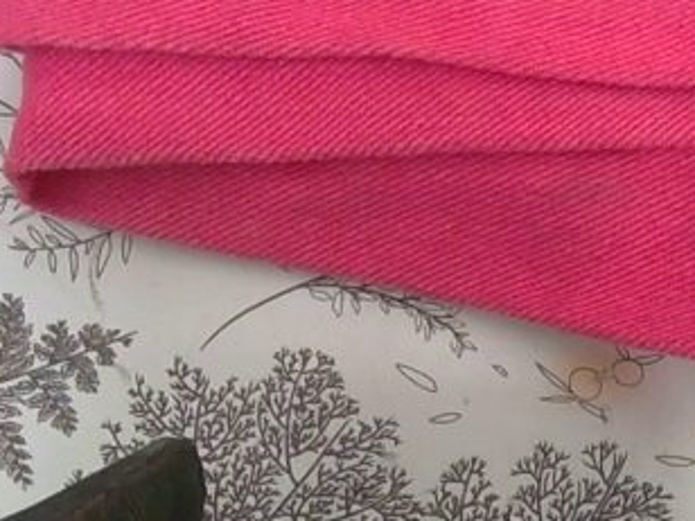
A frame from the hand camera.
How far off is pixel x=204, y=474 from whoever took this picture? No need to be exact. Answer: About 15 centimeters.
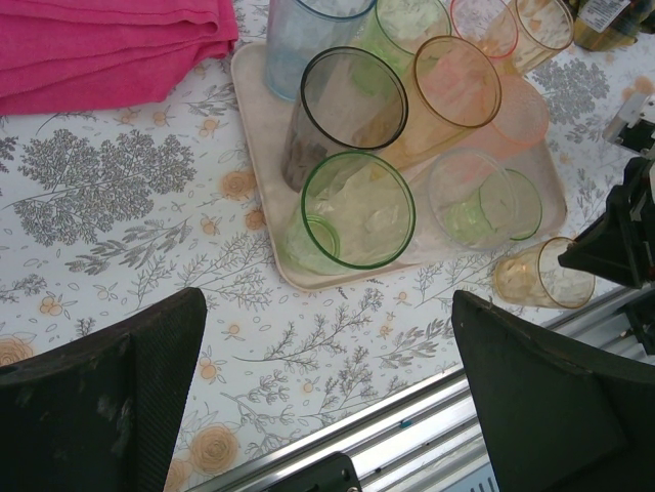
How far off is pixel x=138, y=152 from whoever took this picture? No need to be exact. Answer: About 38 centimeters.
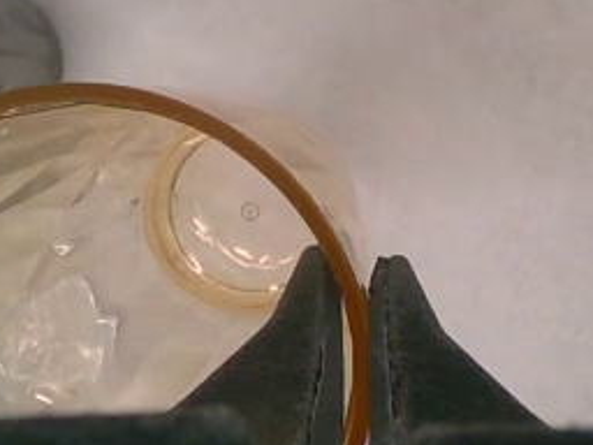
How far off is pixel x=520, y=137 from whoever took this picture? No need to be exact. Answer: About 32 centimeters.
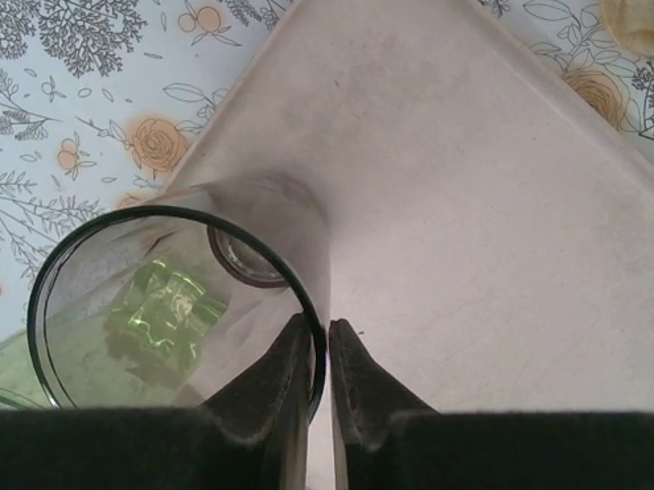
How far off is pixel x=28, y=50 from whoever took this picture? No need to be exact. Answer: About 26 centimeters.
